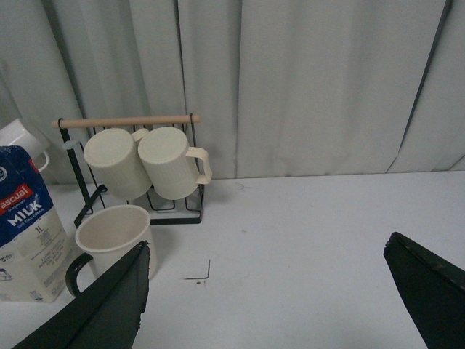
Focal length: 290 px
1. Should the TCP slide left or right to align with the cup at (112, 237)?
Should be left.
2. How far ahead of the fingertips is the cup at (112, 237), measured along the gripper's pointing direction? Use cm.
25.2cm ahead.
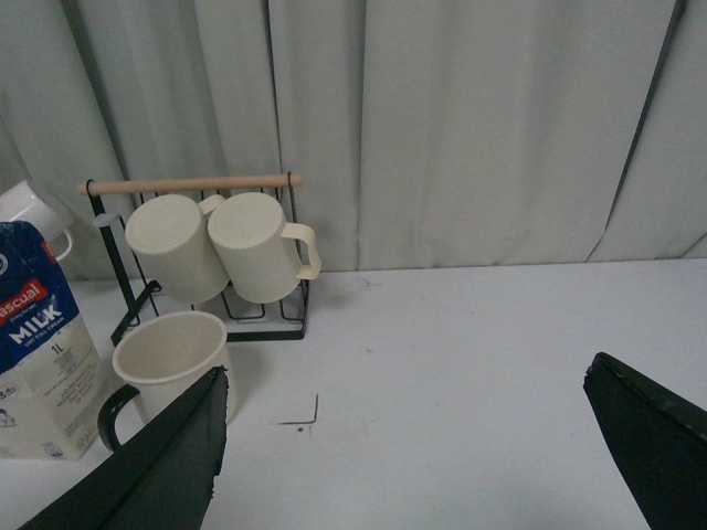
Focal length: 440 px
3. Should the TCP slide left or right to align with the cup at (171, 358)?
Should be left.
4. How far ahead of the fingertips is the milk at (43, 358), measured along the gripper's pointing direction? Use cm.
18.7cm ahead.
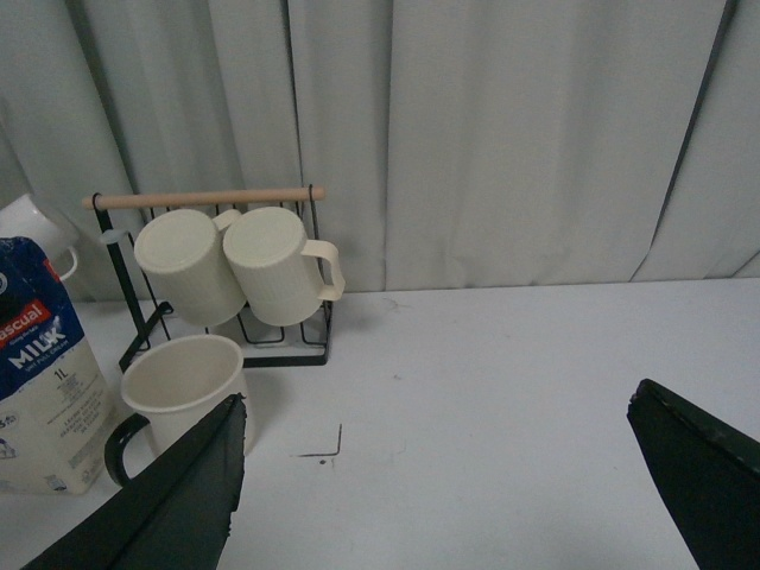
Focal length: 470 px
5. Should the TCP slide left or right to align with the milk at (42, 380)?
Should be left.
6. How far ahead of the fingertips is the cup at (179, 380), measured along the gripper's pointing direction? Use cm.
25.0cm ahead.
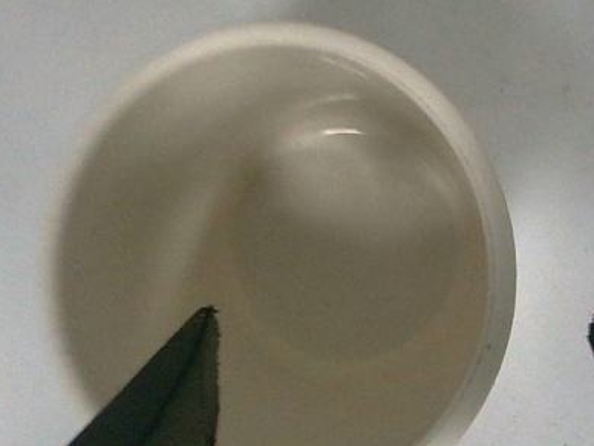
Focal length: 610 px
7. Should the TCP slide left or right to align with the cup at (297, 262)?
Should be left.
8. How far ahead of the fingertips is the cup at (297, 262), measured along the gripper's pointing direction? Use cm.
8.4cm ahead.
